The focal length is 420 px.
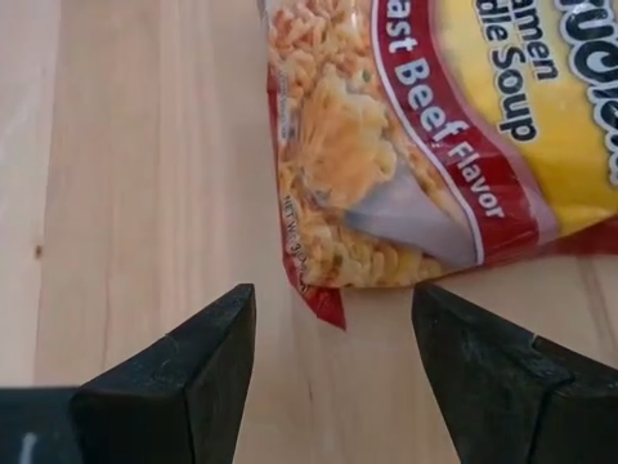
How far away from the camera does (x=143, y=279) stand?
0.144 meters

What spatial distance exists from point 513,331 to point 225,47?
0.151 m

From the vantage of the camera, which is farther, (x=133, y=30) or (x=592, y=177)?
(x=133, y=30)

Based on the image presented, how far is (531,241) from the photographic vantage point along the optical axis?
11.4 cm

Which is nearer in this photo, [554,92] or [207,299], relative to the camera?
[554,92]

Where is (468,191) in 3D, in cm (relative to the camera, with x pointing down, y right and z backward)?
(-1.1, 4.3, -11.3)

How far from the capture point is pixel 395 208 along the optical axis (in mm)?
115

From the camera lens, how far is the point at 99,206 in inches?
6.07

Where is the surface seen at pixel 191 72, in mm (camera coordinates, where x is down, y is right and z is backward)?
(-65, -48, -169)

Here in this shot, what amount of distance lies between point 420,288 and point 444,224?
0.020 metres

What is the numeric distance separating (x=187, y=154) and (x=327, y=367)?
0.305 feet

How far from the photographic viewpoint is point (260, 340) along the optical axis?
13.5cm

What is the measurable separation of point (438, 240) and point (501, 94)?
4.3cm

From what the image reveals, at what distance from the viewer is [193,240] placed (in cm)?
14.7

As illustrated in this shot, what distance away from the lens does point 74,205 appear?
0.155 meters

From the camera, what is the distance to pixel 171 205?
152mm

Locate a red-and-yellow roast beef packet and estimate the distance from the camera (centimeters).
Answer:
(464, 142), 11.4 centimeters

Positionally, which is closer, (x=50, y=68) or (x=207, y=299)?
(x=207, y=299)
